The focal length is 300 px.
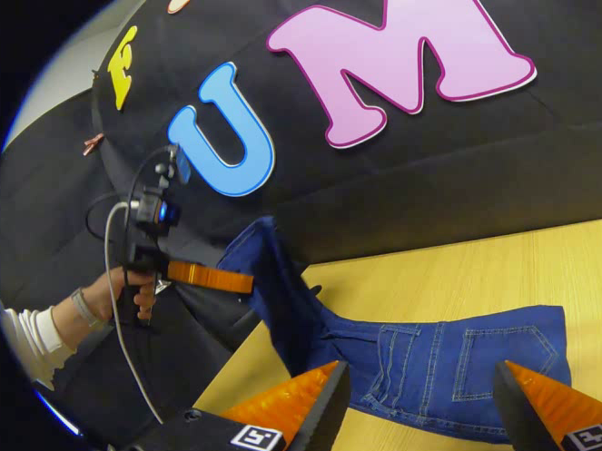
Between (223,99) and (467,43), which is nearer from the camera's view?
(467,43)

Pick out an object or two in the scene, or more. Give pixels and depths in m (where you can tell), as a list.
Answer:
- legs (276,285)
- blue jeans (453,367): 0.270 m
- cable (120,335)

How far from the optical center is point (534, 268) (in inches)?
13.95

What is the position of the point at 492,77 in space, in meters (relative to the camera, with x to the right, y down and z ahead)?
(0.239, -0.249, 0.293)

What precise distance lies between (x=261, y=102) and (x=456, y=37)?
377 millimetres

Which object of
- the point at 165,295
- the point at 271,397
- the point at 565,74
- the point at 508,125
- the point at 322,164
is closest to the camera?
the point at 271,397

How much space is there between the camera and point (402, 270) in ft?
1.972

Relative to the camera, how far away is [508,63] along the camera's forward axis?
0.266 metres

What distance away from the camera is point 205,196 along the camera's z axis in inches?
32.76

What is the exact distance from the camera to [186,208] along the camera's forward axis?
0.921 meters

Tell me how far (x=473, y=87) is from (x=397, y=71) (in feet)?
0.389

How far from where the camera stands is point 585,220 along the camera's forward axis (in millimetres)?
330

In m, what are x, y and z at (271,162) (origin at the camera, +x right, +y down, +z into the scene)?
(-0.072, -0.152, 0.623)

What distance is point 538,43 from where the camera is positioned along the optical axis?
218mm

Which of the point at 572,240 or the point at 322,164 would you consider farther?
the point at 322,164

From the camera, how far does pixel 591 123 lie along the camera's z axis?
9.17 inches

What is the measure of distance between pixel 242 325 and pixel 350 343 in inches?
34.34

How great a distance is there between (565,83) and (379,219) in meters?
0.461
